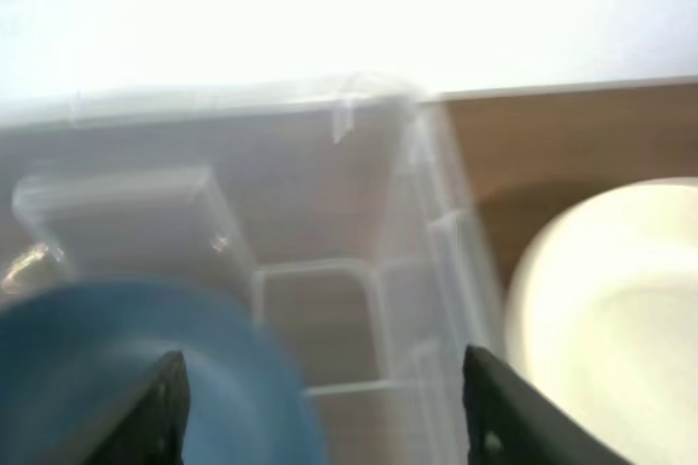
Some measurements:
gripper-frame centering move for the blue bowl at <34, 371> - Left: 13.0 cm / down: 8.7 cm.
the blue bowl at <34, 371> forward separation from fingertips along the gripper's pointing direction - 8.9 cm.
